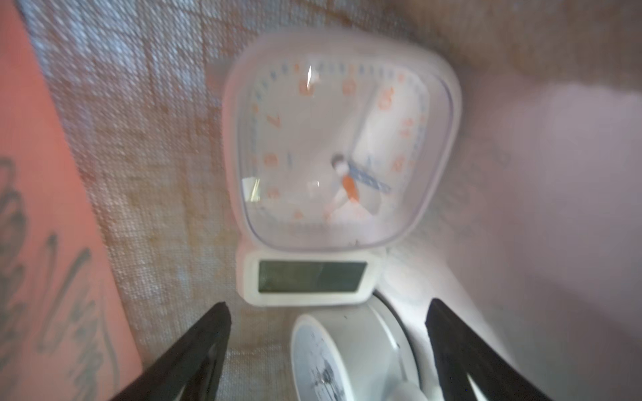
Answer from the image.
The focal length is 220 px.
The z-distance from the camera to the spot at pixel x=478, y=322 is 12cm.
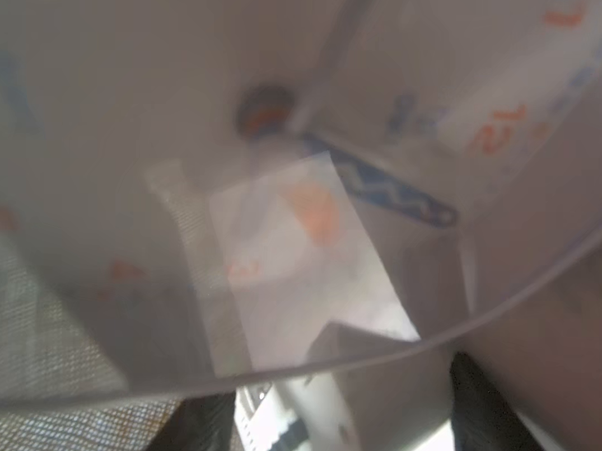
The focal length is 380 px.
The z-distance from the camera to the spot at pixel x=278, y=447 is 10cm.
